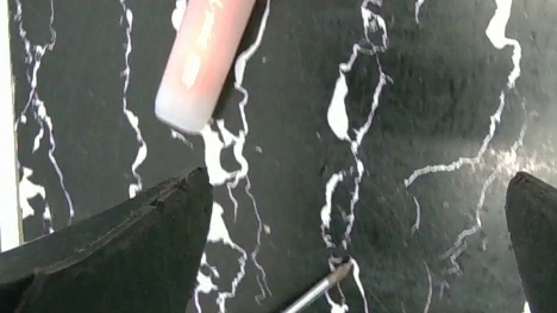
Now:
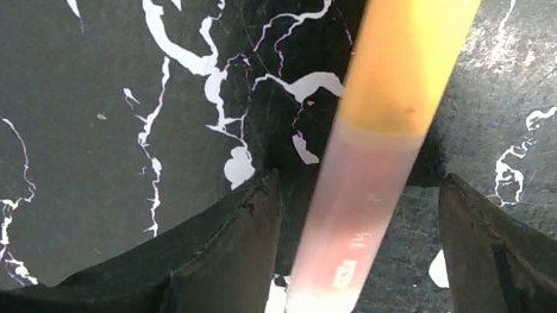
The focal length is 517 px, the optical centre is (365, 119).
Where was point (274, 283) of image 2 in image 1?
[210, 128]
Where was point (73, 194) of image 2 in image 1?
[78, 41]
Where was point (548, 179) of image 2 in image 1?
[405, 24]
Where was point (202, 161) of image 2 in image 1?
[158, 12]
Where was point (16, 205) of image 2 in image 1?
[43, 51]
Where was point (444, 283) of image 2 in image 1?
[342, 132]
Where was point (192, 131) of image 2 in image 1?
out of view
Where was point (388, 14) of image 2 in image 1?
out of view
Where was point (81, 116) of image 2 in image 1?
out of view
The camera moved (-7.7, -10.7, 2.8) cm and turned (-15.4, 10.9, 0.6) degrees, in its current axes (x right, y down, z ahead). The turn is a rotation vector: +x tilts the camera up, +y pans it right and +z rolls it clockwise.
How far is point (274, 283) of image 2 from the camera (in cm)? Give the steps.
Match in image 1: (210, 128)
Lens distortion: small
Without the rotation = (210, 128) rotated by (15.4, -10.9, -0.6) degrees = (86, -17)
Shift in y = -17 - 283 = -300 px
Pixels from centre = -17 - 119 = -136 px
Depth = (focal length · move down - pixels from centre · move ahead) / shift = (517 · (-10.7) - (-136) · 2.8) / (-300) = (-5531.9 - (-380.8)) / (-300) = -5151.1 / (-300) = 17.2 cm
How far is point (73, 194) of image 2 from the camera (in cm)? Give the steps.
Match in image 1: (78, 41)
Lens distortion: small
Without the rotation = (78, 41) rotated by (15.4, -10.9, -0.6) degrees = (-105, -131)
Shift in y = -131 - 194 = -325 px
Pixels from centre = -131 - 119 = -250 px
Depth = (focal length · move down - pixels from centre · move ahead) / shift = (517 · (-10.7) - (-250) · 2.8) / (-325) = (-5531.9 - (-700)) / (-325) = -4831.9 / (-325) = 14.9 cm
